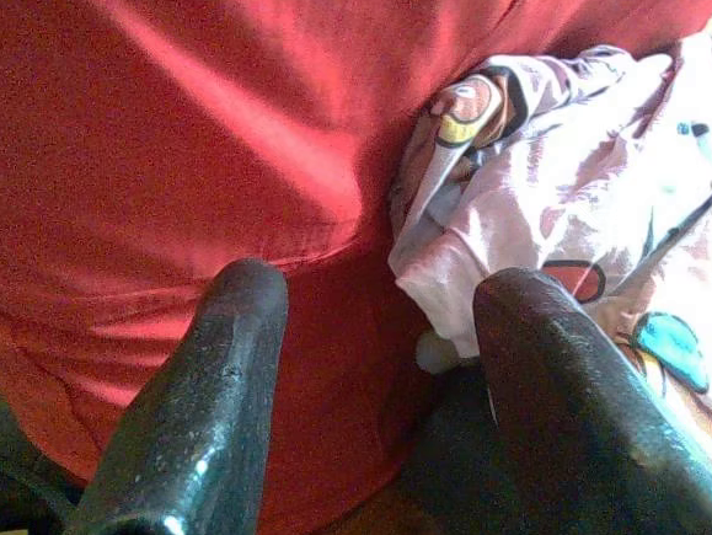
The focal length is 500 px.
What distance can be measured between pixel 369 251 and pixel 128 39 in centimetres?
24.8

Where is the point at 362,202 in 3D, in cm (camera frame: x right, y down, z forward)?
(0.3, -4.0, 30.7)

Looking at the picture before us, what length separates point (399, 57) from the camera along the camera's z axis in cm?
22.7

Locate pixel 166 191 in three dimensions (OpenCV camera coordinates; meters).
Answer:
(-0.074, -0.030, 0.189)

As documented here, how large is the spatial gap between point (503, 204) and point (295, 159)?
0.150 meters

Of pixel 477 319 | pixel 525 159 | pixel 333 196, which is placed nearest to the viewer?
pixel 477 319

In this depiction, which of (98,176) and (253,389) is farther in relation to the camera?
(98,176)

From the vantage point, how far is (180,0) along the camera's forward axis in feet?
0.437

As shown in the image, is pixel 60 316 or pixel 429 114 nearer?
pixel 60 316

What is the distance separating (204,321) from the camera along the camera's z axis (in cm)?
7.3

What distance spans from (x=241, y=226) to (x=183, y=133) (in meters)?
0.070

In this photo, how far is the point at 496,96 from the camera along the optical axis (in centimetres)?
31.2

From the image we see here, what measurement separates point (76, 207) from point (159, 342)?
0.114 m

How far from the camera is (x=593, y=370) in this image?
6.6cm

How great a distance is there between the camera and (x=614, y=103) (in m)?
0.370

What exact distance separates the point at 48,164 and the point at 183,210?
0.055 meters

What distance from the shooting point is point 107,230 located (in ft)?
0.631

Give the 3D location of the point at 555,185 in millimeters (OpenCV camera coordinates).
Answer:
(128, -53, 322)

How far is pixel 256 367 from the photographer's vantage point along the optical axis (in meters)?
0.069

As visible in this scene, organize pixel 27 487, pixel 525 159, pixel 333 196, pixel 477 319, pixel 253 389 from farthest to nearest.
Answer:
1. pixel 27 487
2. pixel 525 159
3. pixel 333 196
4. pixel 477 319
5. pixel 253 389

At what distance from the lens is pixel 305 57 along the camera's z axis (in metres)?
0.182

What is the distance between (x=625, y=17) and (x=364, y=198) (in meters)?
0.315
